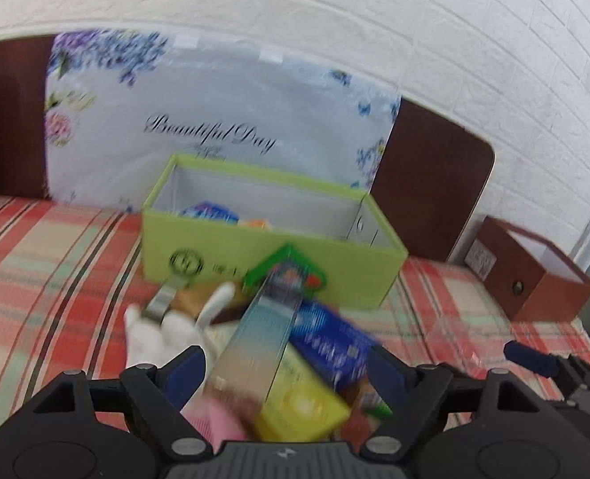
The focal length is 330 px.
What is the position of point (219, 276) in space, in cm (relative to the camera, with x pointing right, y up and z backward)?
(-7.7, -3.7, -32.9)

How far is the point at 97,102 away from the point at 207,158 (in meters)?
0.171

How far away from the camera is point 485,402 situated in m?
0.068

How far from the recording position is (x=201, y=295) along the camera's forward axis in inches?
11.21

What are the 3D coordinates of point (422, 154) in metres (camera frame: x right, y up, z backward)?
(0.191, 0.131, -0.461)

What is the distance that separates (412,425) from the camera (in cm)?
6.3

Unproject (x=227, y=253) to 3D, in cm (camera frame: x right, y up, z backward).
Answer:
(-6.6, -1.4, -31.5)

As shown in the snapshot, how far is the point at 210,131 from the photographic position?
400mm

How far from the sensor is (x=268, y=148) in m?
0.424

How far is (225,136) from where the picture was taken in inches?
16.01

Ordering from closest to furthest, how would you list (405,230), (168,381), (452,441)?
(452,441) → (168,381) → (405,230)

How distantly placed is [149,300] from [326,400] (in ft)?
0.644

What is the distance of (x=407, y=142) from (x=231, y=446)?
46.8 cm

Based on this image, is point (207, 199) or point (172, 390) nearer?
point (172, 390)

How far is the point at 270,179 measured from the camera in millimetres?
441

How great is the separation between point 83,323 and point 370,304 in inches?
12.31

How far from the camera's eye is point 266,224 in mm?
454

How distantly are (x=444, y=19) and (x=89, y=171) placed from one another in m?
0.555

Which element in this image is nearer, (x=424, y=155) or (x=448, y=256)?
(x=424, y=155)

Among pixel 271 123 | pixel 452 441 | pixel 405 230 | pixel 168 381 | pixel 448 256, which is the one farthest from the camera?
pixel 448 256

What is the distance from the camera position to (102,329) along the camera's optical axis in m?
0.255

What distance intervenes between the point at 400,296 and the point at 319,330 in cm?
19.4
